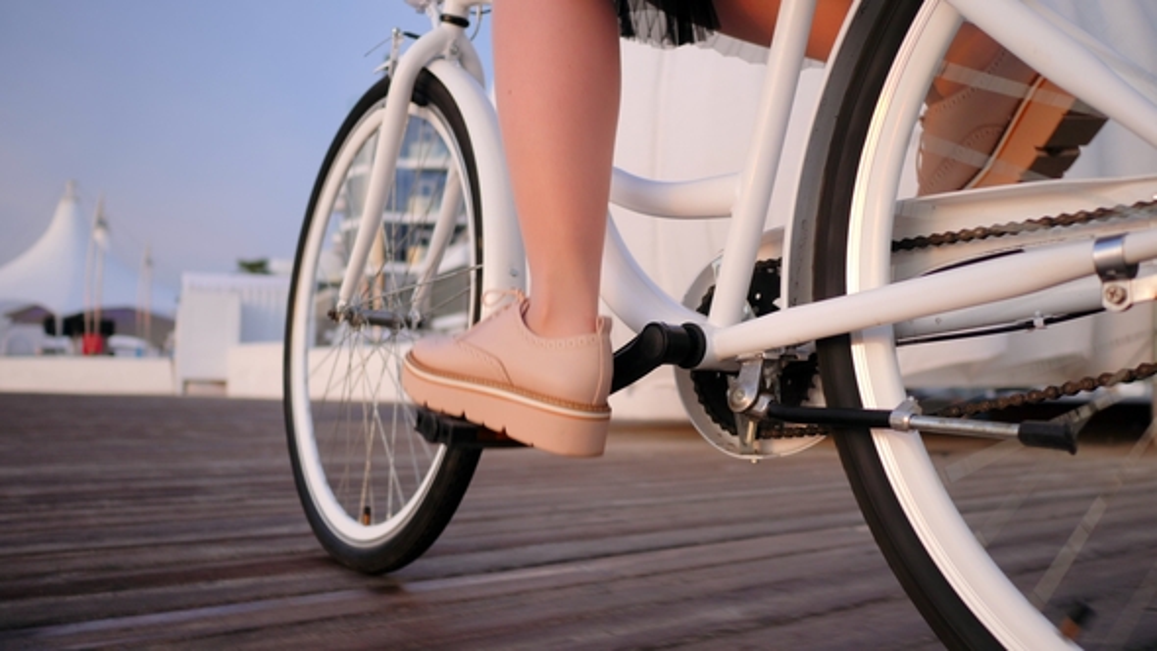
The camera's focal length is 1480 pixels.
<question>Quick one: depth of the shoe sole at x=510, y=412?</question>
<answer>Approximately 1.53 m.</answer>
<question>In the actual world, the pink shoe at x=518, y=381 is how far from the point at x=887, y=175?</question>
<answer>roughly 0.43 m</answer>
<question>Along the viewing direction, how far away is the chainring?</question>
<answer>It's roughly 1.51 m from the lens.</answer>
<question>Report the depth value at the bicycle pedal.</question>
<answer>The depth is 1.62 m.</answer>
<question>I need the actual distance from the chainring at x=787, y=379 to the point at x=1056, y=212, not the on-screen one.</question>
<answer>Around 0.34 m, point to point.</answer>
